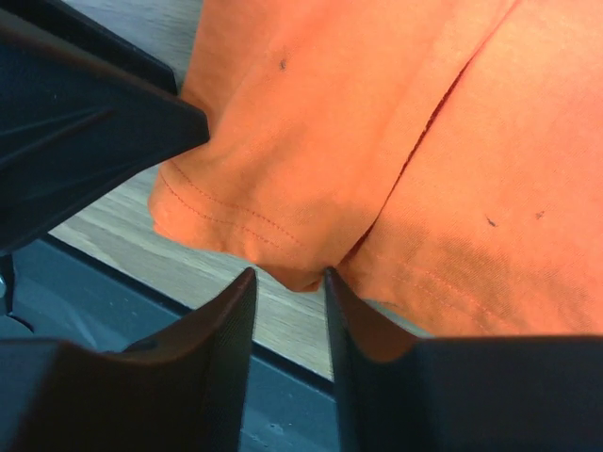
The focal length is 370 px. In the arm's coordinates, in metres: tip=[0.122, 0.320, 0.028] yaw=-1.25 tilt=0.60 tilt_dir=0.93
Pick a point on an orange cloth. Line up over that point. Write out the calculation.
Orange cloth: pixel (409, 145)
Where the gripper would land: (290, 274)
Offset right in the picture: about 0.041 m
Offset up in the picture: about 0.054 m
Picture right, in the arm's axes = (cos(yaw), sin(yaw)) = (cos(-1.25), sin(-1.25)) = (0.315, -0.949)
Picture up, in the arm's axes = (-sin(yaw), cos(yaw)) = (0.949, 0.315)
Move = offset right * picture right + offset up * picture up = 0.041 * (0.315, -0.949) + 0.054 * (0.949, 0.315) = (0.064, -0.022) m
Goal = tip + move = (0.122, 0.320) + (0.064, -0.022) = (0.186, 0.298) m
Length of the move = sqrt(0.064^2 + (-0.022)^2) = 0.068 m
Already lined up (within 0.02 m)? 0.068 >= 0.02, so no
